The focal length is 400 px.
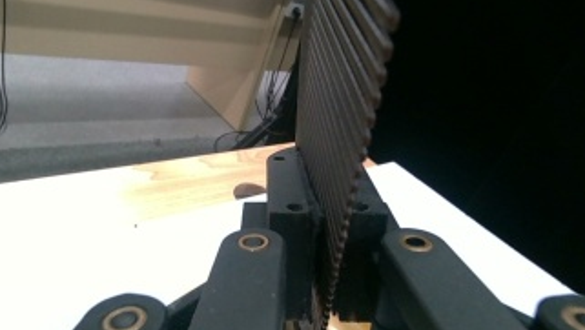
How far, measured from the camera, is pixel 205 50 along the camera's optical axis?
164.0 cm

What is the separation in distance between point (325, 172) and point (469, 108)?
1.190 meters

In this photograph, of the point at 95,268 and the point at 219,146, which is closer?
the point at 95,268

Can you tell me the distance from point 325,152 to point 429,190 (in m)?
0.497

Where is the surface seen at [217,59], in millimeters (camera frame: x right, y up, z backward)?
(-324, 455, -1702)

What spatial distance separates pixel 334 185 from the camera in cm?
7.9

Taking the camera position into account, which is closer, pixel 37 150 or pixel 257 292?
pixel 257 292

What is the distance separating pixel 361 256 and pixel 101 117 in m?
1.818

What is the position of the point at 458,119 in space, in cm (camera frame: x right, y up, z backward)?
(48.0, 13.1, -118.1)

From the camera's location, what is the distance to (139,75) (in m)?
2.133

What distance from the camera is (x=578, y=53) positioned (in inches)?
38.32

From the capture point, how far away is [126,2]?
52.49 inches

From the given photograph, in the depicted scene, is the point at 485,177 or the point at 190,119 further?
the point at 190,119

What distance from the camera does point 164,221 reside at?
328mm

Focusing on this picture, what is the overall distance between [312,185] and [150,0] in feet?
4.911

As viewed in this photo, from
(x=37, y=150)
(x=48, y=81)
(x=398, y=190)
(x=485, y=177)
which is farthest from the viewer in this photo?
(x=48, y=81)

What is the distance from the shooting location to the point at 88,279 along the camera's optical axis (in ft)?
0.838

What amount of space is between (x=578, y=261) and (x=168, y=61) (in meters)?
1.483

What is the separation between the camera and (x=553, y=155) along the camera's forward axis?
1.034 metres

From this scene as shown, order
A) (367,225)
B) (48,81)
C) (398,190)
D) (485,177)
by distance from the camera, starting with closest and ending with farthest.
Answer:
(367,225)
(398,190)
(485,177)
(48,81)

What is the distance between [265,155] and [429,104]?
86.2 cm

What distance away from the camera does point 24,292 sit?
232mm

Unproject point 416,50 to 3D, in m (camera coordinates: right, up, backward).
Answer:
(0.375, 0.349, -1.236)
